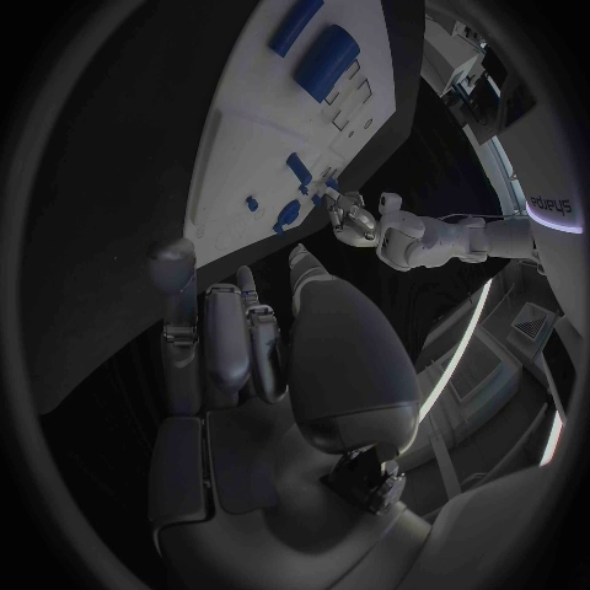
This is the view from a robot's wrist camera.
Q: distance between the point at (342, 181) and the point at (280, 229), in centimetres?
25 centimetres
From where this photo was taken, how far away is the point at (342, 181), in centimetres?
45 centimetres
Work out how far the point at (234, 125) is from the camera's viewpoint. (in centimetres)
10 centimetres
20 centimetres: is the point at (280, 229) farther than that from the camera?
yes
